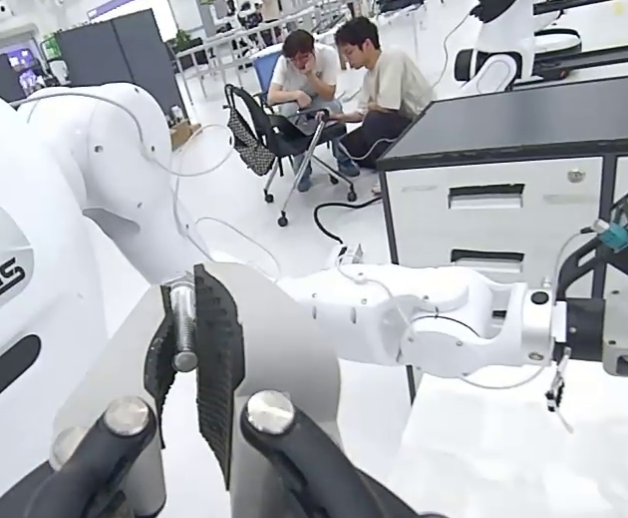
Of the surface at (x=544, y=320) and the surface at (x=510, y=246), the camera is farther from the surface at (x=510, y=246).
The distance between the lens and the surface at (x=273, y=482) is 82 mm.
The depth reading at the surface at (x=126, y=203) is 425 mm.
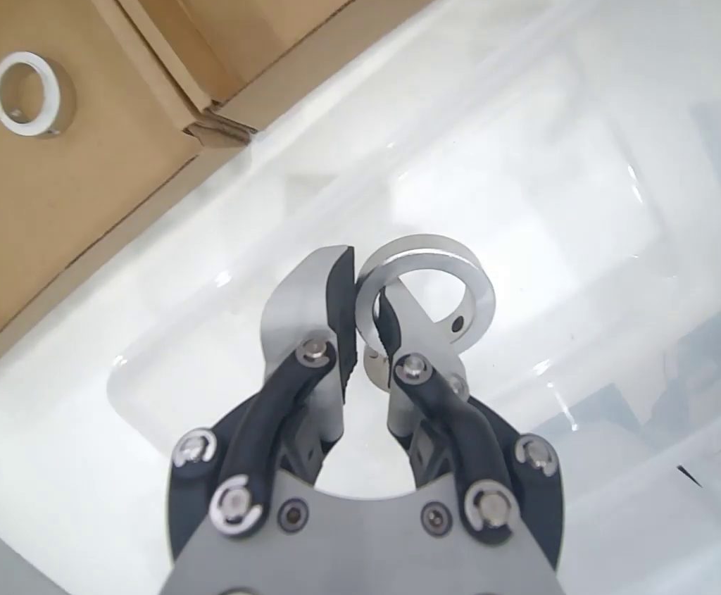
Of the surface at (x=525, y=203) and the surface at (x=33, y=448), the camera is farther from the surface at (x=33, y=448).
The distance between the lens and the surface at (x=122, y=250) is 225 mm.
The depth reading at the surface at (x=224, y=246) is 223 mm.
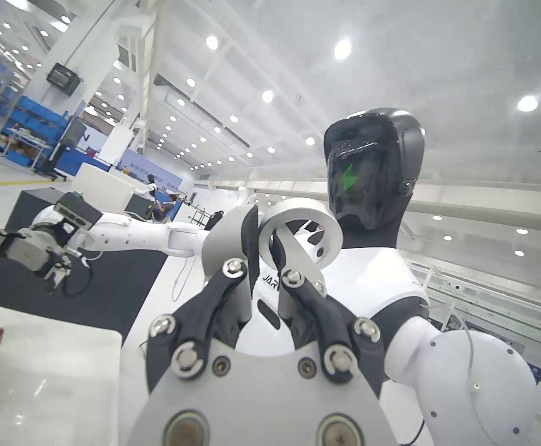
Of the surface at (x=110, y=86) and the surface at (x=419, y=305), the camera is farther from the surface at (x=110, y=86).
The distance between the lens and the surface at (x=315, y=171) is 7034 mm.
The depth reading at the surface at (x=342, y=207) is 409 mm.
